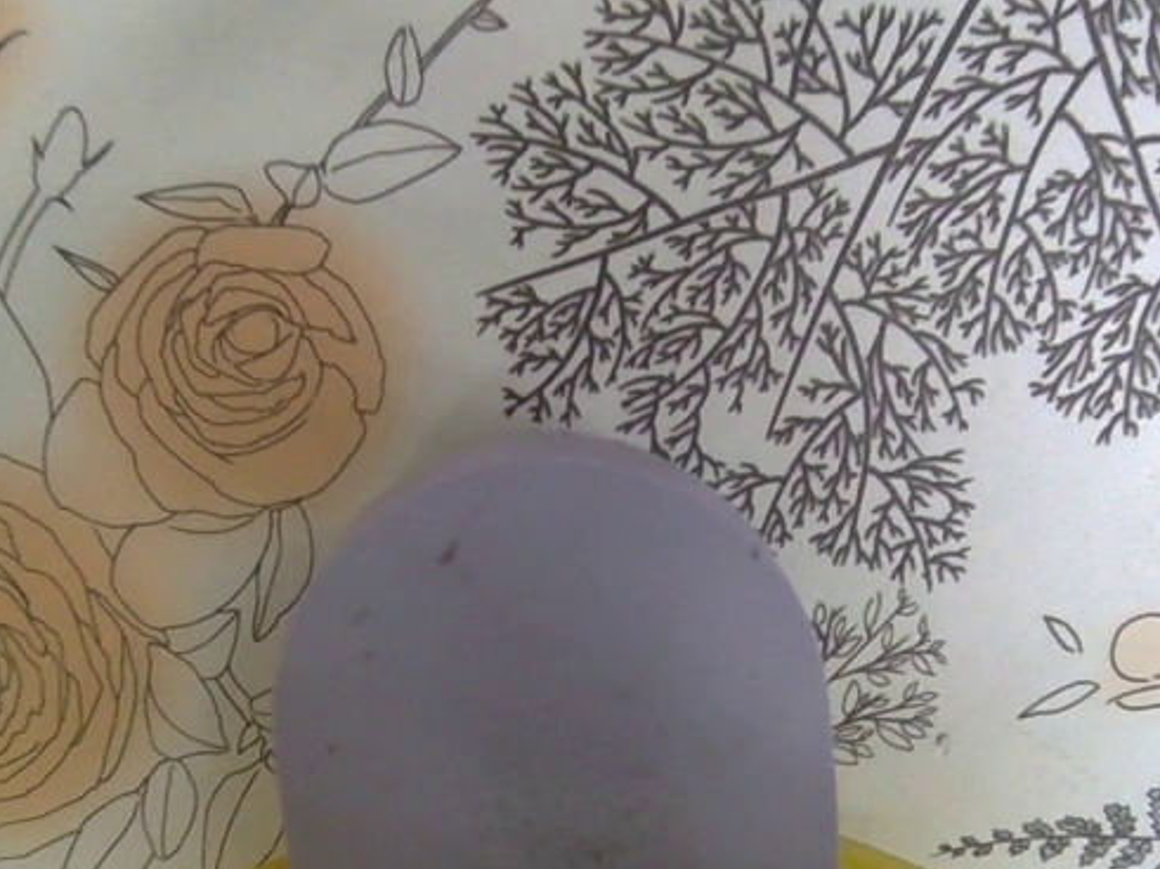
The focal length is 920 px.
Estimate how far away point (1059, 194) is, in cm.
7.9
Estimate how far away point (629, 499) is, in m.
0.062
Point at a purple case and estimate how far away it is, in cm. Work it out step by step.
Position in the image: (556, 761)
Opposite edges: (279, 772), (832, 772)
Size in pixels = 832 - 279 = 553 px
Actual size ≈ 3.9 cm
Distance = focal length · actual size / size in pixels = 920 · 3.9 / 553 = 6.5 cm
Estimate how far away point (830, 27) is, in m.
0.077
